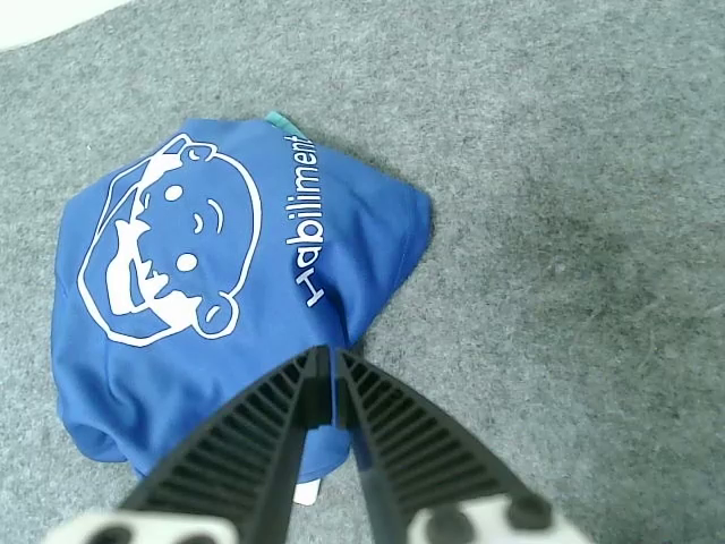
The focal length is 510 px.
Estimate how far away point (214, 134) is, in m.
0.32
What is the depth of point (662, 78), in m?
0.31
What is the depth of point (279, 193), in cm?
28.4
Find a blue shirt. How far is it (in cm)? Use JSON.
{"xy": [227, 283], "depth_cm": 28.4}
